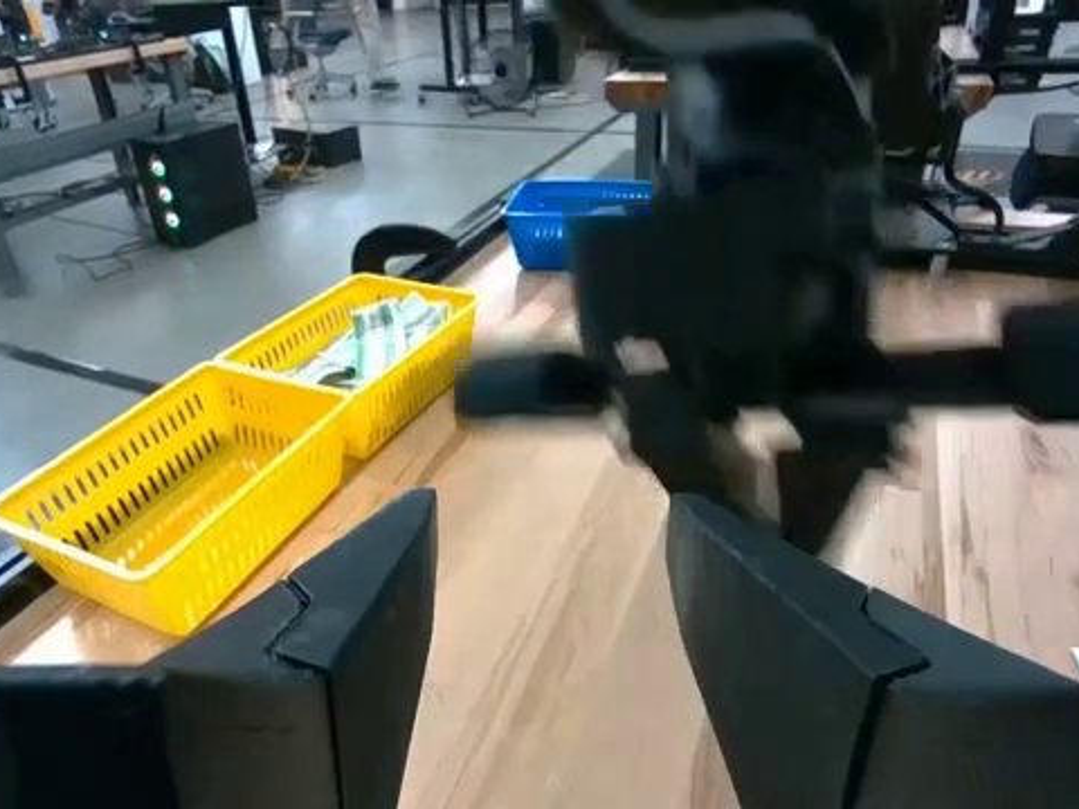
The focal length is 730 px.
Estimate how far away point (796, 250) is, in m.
0.155
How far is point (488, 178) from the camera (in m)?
4.135
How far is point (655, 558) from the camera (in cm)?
36.8
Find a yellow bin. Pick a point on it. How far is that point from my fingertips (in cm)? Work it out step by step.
Where the fingertips would meet: at (562, 539), depth: about 11.0 cm
Yellow bin: at (158, 513), depth: about 41.5 cm
Ahead = object depth - fingertip depth = 41.5 - 11.0 = 30.5 cm
Right of the fingertips: about -20.2 cm
Down from the fingertips: about 3.9 cm
Distance = sqrt(ahead^2 + right^2 + down^2) = sqrt(30.5^2 + (-20.2)^2 + 3.9^2) = 36.8 cm
